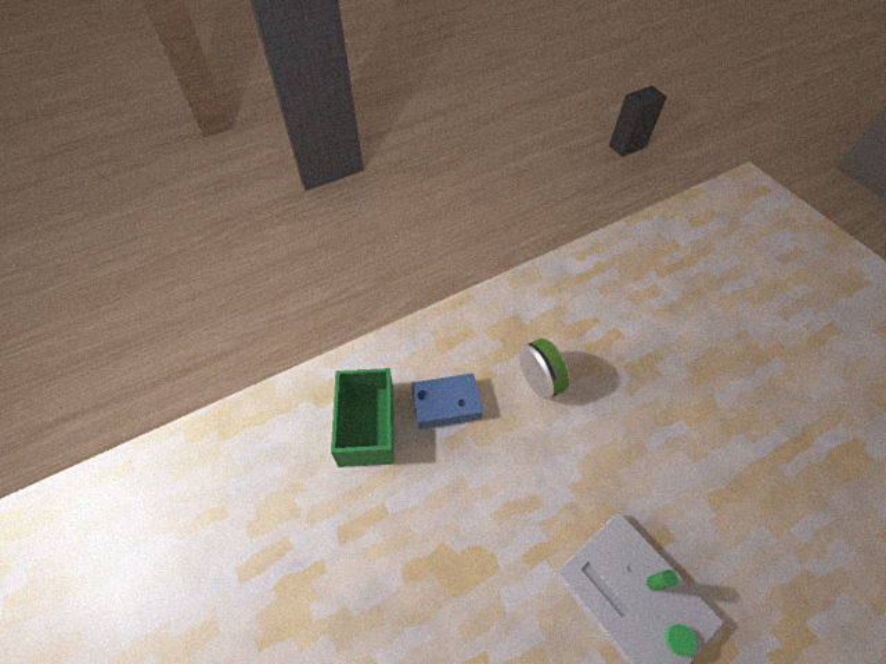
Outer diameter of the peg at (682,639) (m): 0.03 meters
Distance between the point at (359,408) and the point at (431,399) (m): 0.11 meters
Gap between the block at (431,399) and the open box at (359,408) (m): 0.03 meters
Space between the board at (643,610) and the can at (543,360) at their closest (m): 0.17 meters
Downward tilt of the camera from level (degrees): 57 degrees
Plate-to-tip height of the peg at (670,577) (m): 0.05 meters
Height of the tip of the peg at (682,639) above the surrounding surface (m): 0.01 meters
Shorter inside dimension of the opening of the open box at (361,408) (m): 0.07 meters
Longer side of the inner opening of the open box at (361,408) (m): 0.11 meters
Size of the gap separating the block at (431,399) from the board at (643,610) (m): 0.21 meters
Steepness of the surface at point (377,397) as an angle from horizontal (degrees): 1 degree
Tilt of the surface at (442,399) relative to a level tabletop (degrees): 0 degrees
